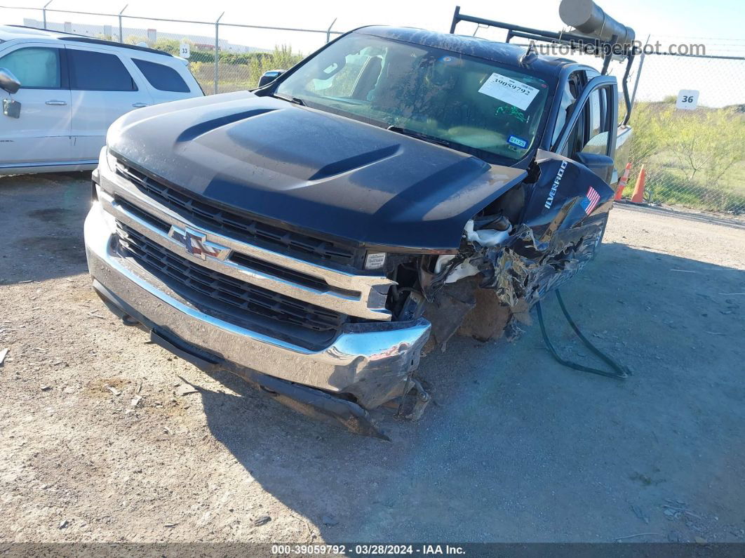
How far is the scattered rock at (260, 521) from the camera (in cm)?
268.0
